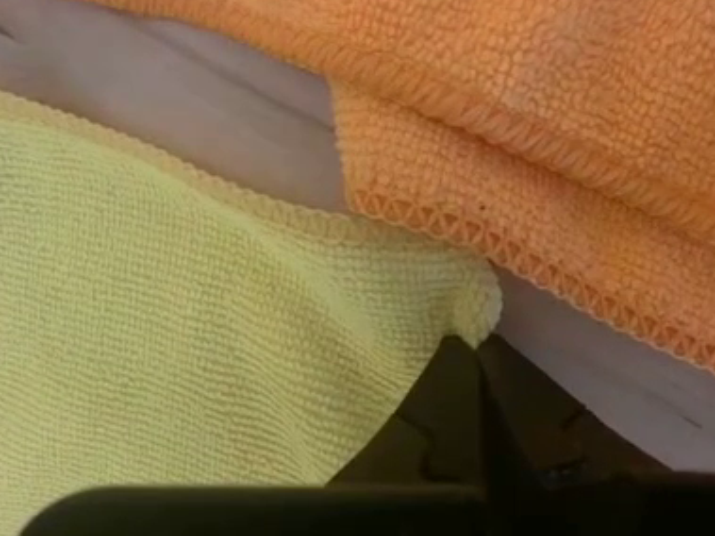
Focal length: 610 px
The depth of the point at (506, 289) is 0.11 m.
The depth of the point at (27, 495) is 0.15 m.
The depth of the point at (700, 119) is 0.08 m.
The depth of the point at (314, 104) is 0.12 m.
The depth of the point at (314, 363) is 0.12 m.
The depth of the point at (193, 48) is 0.12 m.
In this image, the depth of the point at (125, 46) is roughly 0.13 m.
